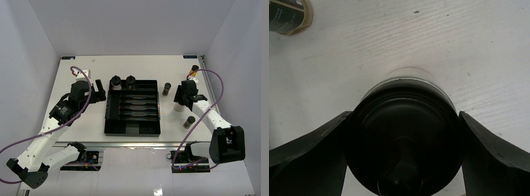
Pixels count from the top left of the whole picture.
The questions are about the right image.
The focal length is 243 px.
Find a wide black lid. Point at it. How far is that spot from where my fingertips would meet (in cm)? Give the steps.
Where the fingertips would meet: at (406, 117), depth ≈ 14.9 cm
Wide black lid: at (404, 149), depth ≈ 10.5 cm
Ahead = object depth - fingertip depth = 10.5 - 14.9 = -4.4 cm
Right of the fingertips ≈ 0.1 cm
Down from the fingertips ≈ 0.9 cm
Distance = √(ahead² + right² + down²) = √((-4.4)² + 0.1² + 0.9²) = 4.5 cm
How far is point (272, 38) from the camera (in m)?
0.218
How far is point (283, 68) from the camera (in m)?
0.222
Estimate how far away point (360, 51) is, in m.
0.221
